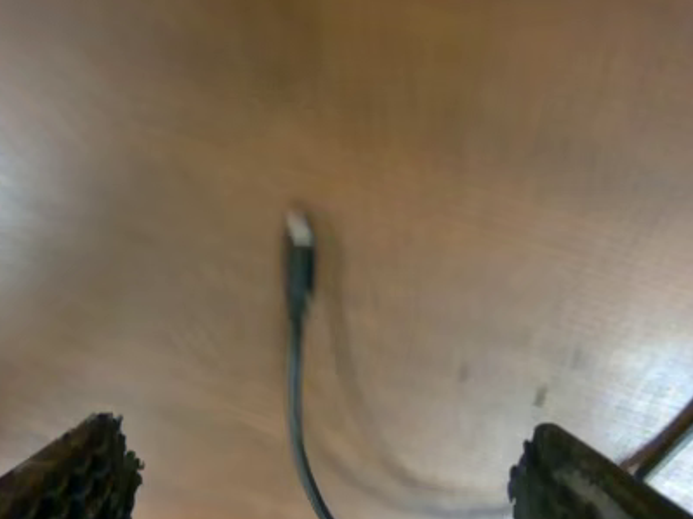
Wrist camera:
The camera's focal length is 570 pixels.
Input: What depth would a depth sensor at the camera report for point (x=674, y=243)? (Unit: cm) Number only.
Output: 17.2
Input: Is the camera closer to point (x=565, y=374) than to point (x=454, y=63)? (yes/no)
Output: no
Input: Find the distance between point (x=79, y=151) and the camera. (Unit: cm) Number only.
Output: 18.6
